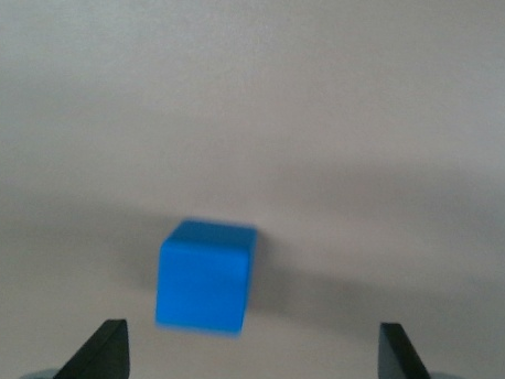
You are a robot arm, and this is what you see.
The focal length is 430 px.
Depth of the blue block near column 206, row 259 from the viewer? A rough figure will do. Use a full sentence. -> The range from the camera to the blue block near column 206, row 259 is 23 cm.
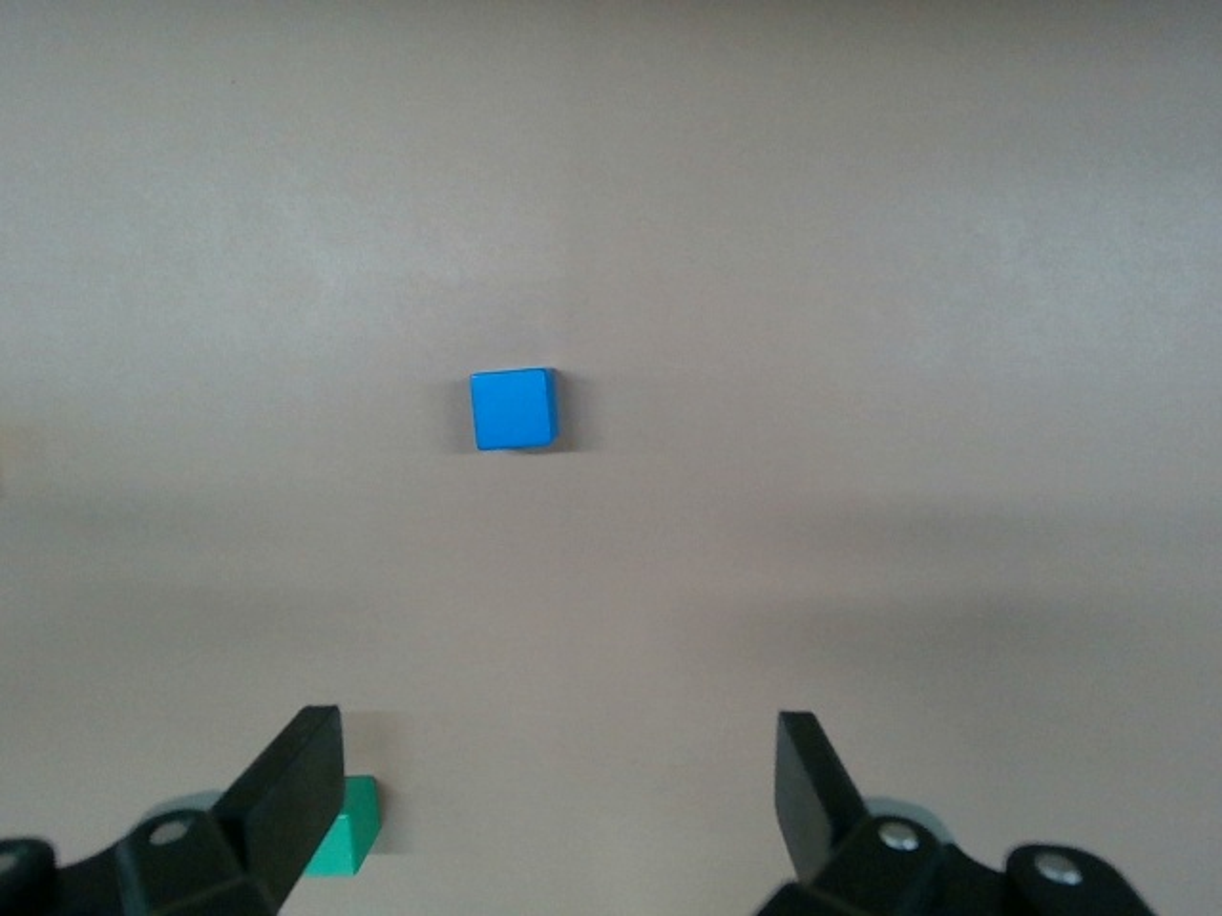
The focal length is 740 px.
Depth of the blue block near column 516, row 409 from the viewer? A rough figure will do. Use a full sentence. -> The range from the camera to the blue block near column 516, row 409 is 48 cm.
